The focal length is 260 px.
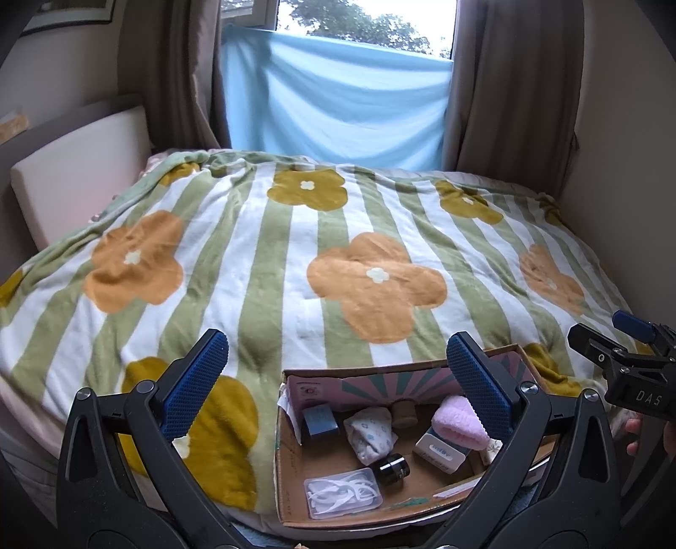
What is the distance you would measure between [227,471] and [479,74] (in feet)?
4.259

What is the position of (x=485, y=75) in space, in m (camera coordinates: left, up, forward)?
(-0.573, 0.755, 0.687)

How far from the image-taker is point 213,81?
0.819 m

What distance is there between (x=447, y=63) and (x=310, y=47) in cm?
56.4

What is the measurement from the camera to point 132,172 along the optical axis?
0.741 meters

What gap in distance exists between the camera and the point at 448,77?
2.614ft

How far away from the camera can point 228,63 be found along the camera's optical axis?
0.812 metres

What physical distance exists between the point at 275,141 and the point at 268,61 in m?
0.382

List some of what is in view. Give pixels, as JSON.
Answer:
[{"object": "cream headboard cushion", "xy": [77, 169]}, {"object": "pink towel", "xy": [458, 424]}, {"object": "white carton", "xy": [438, 454]}, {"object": "open cardboard box", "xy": [291, 476]}, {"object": "green-striped flower blanket", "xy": [295, 253]}, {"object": "blue cube", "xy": [319, 422]}]

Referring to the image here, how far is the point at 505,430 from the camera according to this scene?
6.1cm

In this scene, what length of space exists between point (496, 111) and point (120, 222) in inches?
53.13

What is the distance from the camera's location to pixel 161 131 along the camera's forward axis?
2.725 feet

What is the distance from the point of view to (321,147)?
104.0 centimetres

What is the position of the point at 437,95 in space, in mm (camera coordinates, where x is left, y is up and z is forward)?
(-413, 721, 858)

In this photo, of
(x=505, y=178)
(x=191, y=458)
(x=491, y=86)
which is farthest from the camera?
(x=505, y=178)

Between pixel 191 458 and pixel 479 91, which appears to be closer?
pixel 191 458

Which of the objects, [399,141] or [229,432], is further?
[399,141]

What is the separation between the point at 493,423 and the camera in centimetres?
7.0
